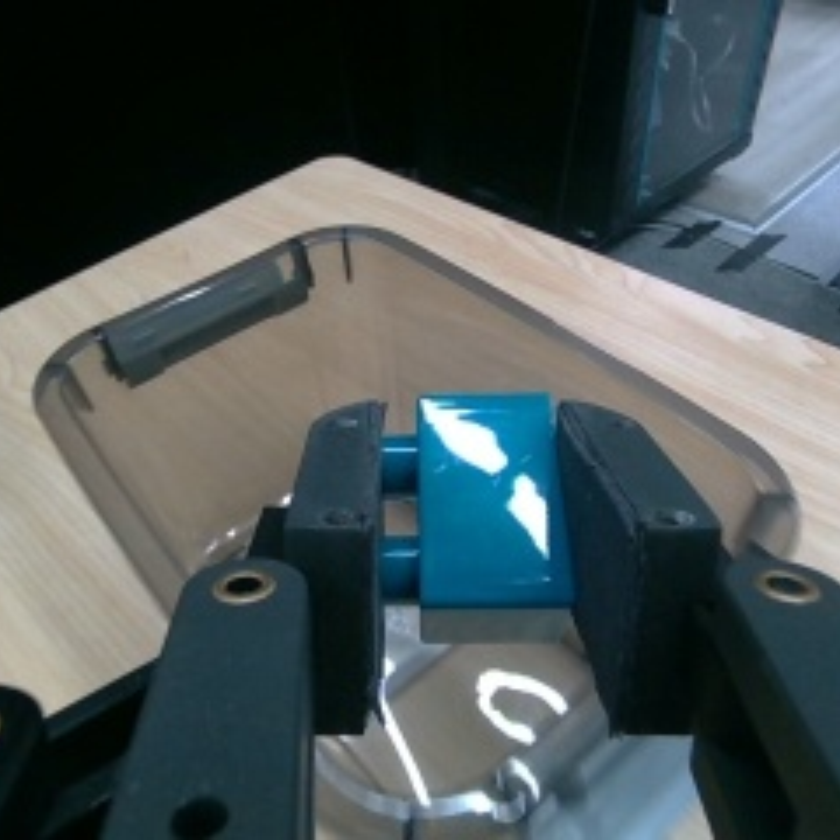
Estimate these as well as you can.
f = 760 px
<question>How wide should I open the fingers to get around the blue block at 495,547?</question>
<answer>1.7 cm</answer>
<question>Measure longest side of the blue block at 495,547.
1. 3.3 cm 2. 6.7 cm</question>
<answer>1. 3.3 cm</answer>
